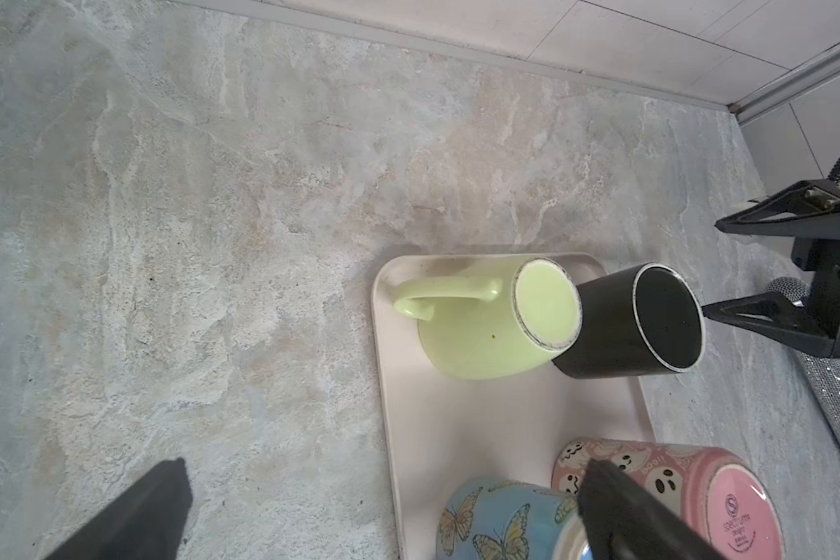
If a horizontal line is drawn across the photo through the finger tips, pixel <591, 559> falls below it.
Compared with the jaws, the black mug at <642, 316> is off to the right.
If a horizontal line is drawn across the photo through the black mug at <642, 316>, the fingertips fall below it.
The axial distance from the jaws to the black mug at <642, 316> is 21.5cm.
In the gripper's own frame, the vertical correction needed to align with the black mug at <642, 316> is 12.2cm down.
